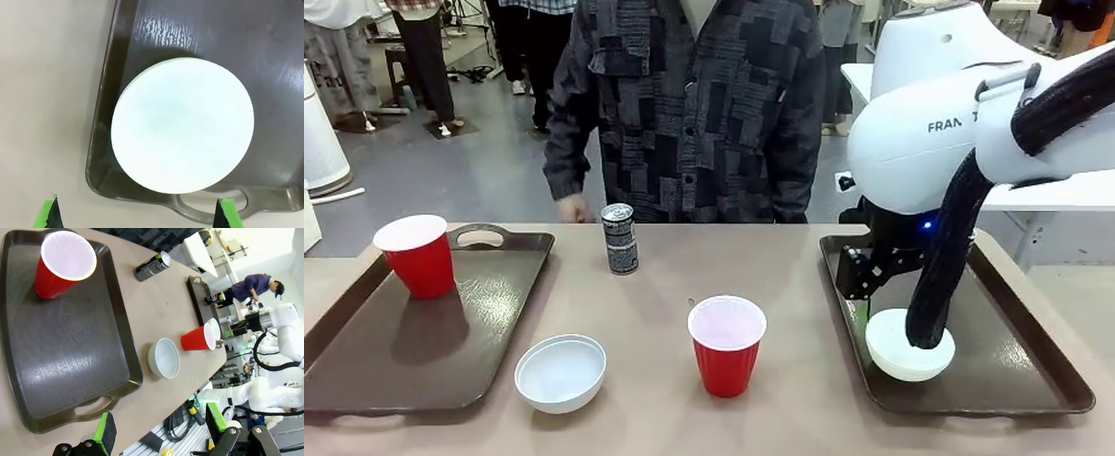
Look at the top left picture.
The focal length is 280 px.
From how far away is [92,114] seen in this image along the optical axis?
0.848 feet

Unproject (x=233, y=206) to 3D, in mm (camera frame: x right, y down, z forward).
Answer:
(39, 43, 124)

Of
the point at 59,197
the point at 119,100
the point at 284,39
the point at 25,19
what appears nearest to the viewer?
the point at 119,100

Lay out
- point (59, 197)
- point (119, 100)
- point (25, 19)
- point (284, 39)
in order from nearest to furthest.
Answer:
point (119, 100) → point (25, 19) → point (284, 39) → point (59, 197)

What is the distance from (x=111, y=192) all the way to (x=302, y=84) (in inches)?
9.11

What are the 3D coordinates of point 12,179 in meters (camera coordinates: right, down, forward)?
(-0.149, 0.070, 0.270)

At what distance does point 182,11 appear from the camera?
23.3 cm

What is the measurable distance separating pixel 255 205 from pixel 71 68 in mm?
252

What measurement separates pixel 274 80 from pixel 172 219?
19.5 centimetres

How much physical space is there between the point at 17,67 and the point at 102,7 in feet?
0.306

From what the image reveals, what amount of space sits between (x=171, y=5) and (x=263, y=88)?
0.405ft

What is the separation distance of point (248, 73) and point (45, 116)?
0.199 meters

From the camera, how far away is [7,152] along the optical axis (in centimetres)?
25.9

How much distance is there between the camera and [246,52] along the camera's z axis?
25.4 centimetres

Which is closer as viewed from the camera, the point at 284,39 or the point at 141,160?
the point at 141,160

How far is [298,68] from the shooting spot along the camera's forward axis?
0.878 ft

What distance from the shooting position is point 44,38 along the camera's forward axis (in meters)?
0.227

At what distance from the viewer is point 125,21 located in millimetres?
230

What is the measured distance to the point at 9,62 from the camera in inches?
9.01

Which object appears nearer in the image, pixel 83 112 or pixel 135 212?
pixel 83 112

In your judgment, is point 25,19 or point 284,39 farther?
point 284,39

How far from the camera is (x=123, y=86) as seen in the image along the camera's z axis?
250 millimetres

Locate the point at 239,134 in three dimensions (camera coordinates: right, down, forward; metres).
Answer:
(0.071, 0.016, 0.221)
